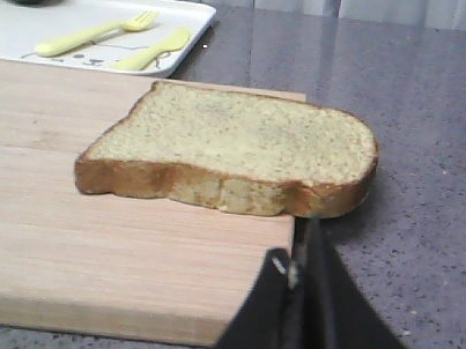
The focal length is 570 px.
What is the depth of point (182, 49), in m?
0.51
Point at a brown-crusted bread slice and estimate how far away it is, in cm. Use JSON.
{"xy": [229, 151], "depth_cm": 28.7}
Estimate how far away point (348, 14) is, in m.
0.74
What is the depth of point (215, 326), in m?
0.21
